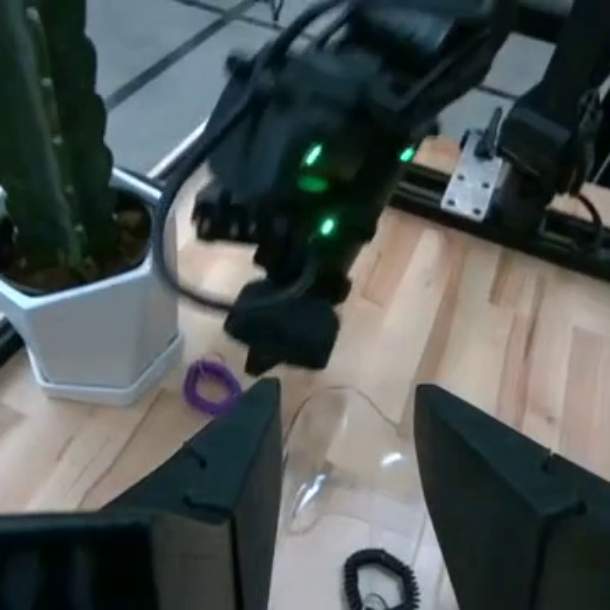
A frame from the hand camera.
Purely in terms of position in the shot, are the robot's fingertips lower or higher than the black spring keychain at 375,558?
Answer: Higher.
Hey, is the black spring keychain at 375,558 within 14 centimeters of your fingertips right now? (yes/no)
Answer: No.
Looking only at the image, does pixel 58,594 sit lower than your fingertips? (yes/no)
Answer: Yes.
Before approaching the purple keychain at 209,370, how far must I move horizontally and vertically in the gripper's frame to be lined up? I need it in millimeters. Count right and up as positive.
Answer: (-94, -151)
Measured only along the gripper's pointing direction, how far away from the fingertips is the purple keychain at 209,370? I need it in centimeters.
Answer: 32.5
